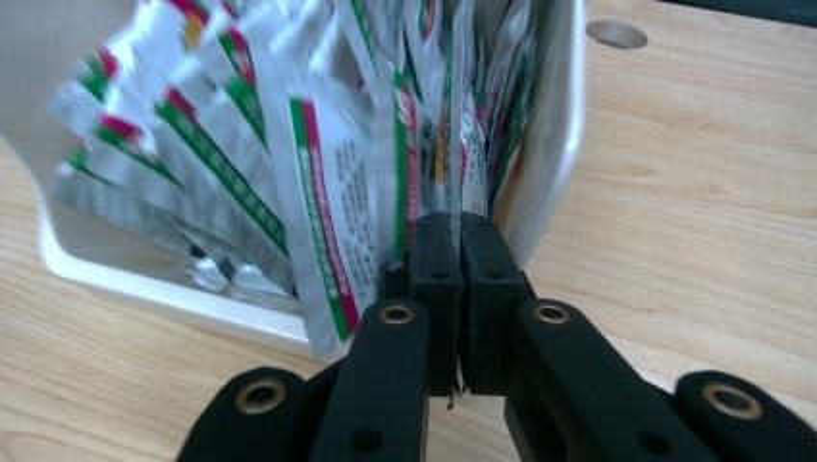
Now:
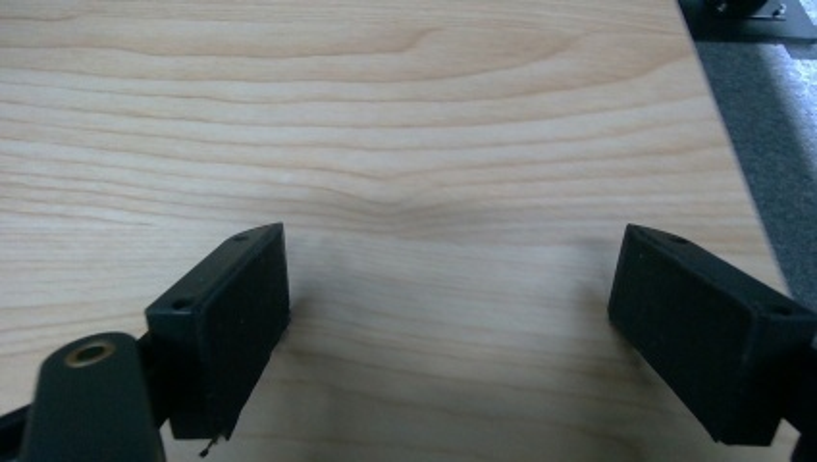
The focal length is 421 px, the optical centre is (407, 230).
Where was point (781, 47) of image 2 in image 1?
out of view
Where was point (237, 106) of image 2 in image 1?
out of view
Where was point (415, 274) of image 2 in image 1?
out of view
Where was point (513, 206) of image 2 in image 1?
out of view
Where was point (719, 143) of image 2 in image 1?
out of view
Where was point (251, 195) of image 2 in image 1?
out of view
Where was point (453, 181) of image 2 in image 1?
out of view
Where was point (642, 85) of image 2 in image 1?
out of view
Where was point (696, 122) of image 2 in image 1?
out of view
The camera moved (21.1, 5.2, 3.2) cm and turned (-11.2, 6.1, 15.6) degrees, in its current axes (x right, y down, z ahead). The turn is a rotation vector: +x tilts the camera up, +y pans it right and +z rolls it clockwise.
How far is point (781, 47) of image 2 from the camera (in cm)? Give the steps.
Match in image 1: out of view, so can't triangulate
Depth ≈ 96.9 cm
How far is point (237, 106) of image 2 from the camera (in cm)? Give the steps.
Match in image 1: out of view, so can't triangulate
Depth ≈ 13.5 cm
